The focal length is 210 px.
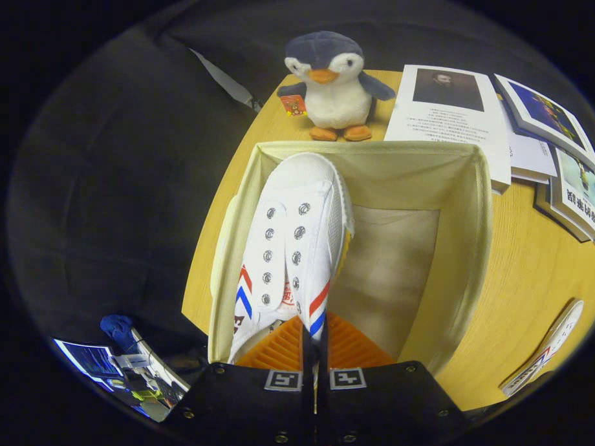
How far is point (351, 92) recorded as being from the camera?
0.24m

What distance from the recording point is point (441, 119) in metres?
0.20

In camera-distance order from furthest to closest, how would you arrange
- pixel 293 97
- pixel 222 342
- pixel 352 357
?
pixel 293 97, pixel 222 342, pixel 352 357

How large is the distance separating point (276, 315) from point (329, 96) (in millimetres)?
313

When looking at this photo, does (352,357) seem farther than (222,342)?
No

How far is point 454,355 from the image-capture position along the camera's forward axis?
18.2 centimetres

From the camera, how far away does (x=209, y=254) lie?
1.432 ft

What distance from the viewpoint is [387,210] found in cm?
27.4

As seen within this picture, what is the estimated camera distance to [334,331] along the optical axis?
0.348 feet

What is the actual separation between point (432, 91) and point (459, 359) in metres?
0.47

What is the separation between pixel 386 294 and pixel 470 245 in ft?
0.55

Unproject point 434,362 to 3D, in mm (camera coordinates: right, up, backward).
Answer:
(96, -116, -95)

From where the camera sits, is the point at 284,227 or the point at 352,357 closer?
the point at 352,357

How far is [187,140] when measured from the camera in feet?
2.21

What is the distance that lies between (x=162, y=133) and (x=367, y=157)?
75.2 centimetres

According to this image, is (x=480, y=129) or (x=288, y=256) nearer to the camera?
(x=288, y=256)

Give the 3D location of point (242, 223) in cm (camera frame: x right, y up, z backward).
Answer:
(-5.2, 0.0, -19.5)

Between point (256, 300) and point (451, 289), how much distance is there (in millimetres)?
155

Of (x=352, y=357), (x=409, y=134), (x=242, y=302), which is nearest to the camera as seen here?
(x=352, y=357)

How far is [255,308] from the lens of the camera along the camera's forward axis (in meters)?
0.14

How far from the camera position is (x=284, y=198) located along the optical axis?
154 millimetres

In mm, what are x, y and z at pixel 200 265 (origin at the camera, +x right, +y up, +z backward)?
(-227, -111, -445)

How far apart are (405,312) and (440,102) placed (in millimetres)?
347
